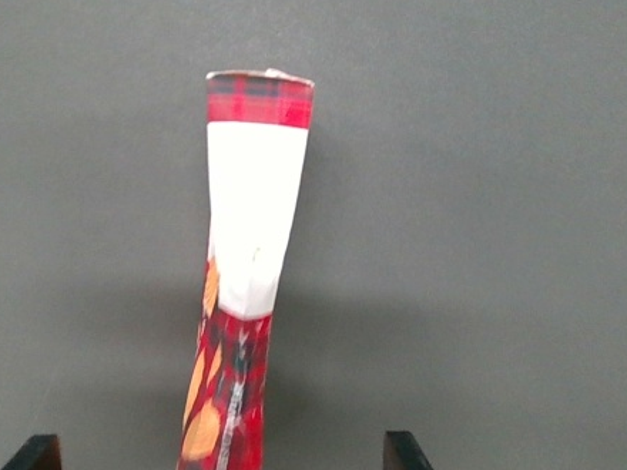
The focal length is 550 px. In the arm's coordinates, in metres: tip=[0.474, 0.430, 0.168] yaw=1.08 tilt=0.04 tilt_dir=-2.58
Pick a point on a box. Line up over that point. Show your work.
Box: pixel (234, 382)
Spot straight below the gripper: (234, 365)
Offset right in the picture ≈ 0.000 m
Offset up in the picture ≈ -0.008 m
Picture right, in the arm's axes = (cos(yaw), sin(yaw)) = (cos(1.08), sin(1.08)) = (0.471, 0.882)
Picture up, in the arm's axes = (-sin(yaw), cos(yaw)) = (-0.882, 0.471)
Move = offset right * picture right + offset up * picture up = 0.000 * (0.471, 0.882) + (-0.008) * (-0.882, 0.471) = (0.007, -0.004) m
Target = tip + move = (0.474, 0.430) + (0.007, -0.004) = (0.481, 0.426) m
Length of the move = sqrt(0.007^2 + (-0.004)^2) = 0.008 m
Lined up before moving (within 0.02 m)? 0.008 < 0.02, so yes
